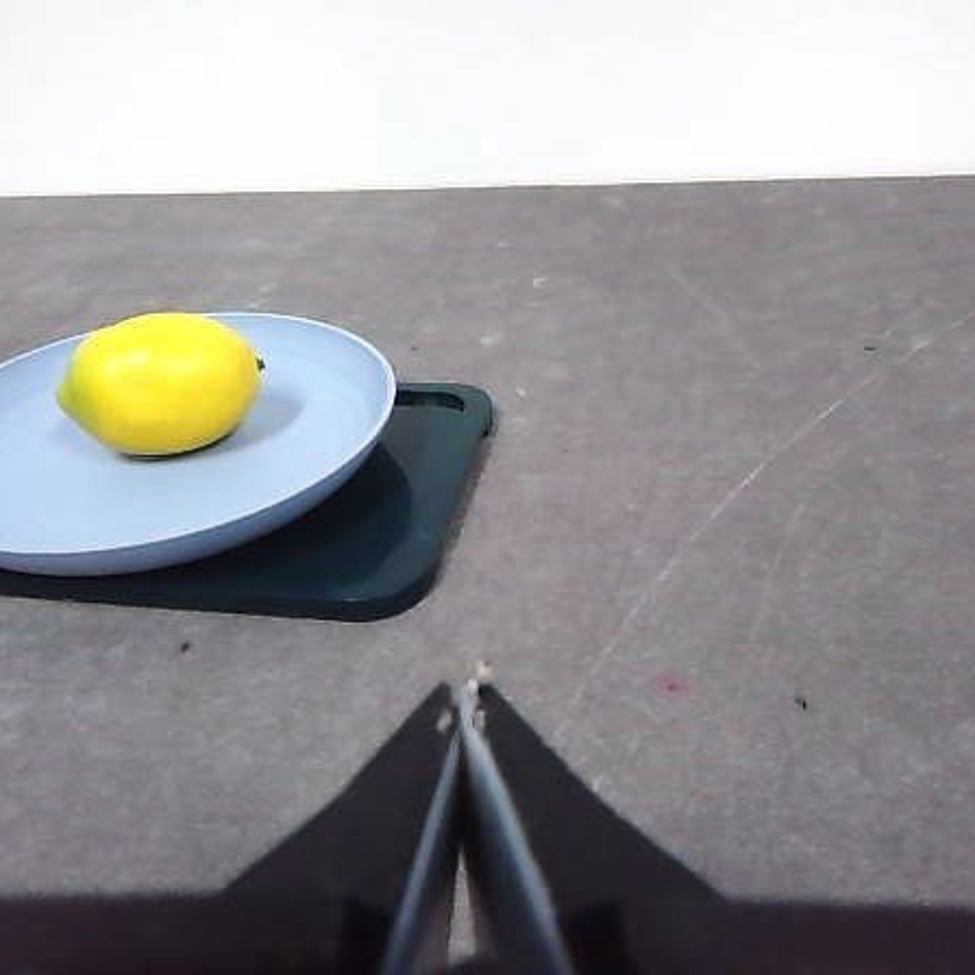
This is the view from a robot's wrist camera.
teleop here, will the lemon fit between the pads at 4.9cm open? No
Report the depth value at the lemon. 38.2cm
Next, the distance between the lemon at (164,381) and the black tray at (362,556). 10.9cm
